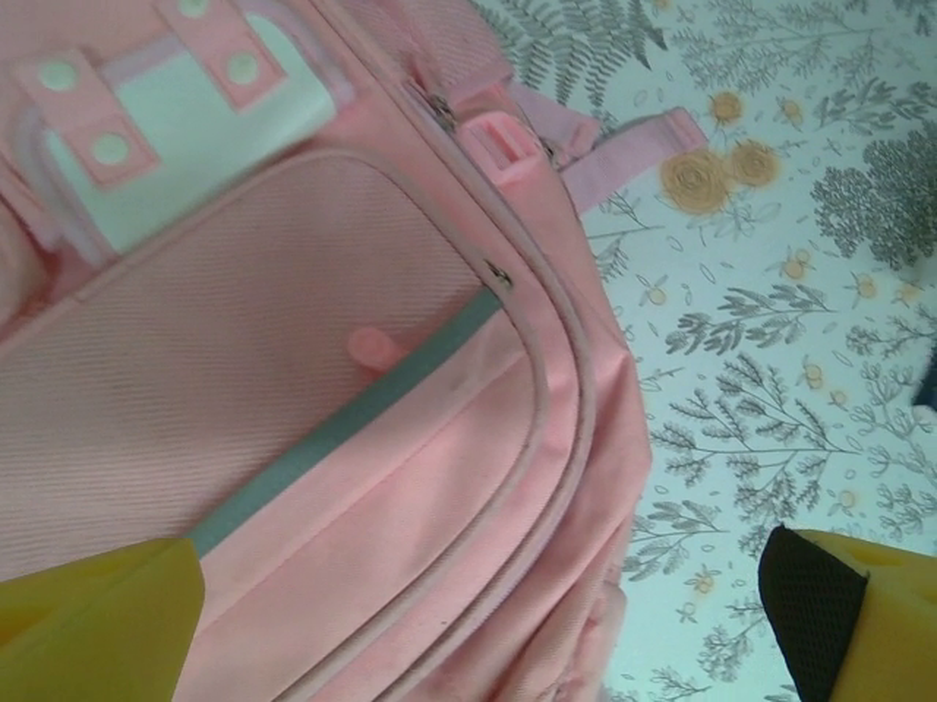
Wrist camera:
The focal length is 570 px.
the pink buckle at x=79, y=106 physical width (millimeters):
24
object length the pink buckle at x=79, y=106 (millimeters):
56
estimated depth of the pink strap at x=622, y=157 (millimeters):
321
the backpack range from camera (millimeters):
201
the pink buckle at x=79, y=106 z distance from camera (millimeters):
210
